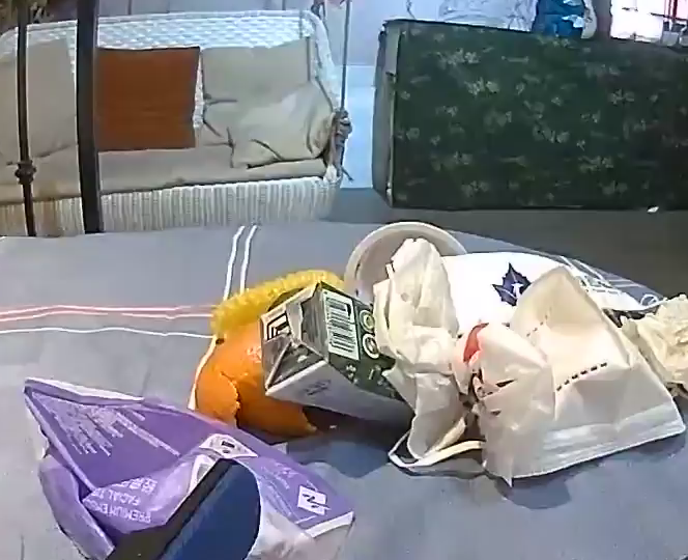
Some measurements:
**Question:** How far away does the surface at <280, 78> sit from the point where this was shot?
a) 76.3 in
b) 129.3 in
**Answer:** a) 76.3 in

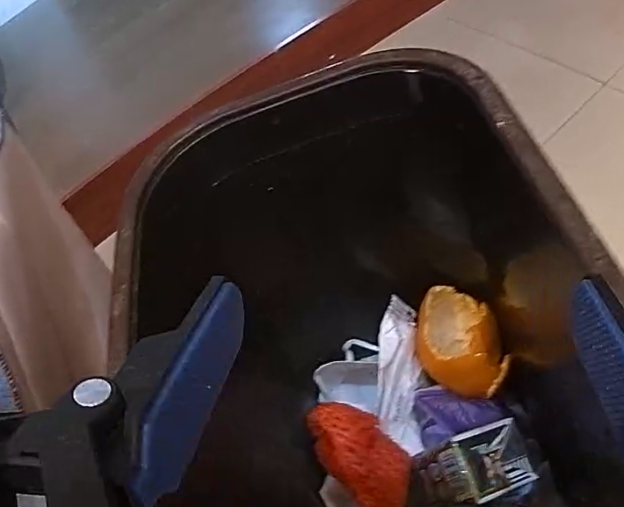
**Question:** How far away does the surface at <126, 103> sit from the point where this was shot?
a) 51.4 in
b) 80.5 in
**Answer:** a) 51.4 in

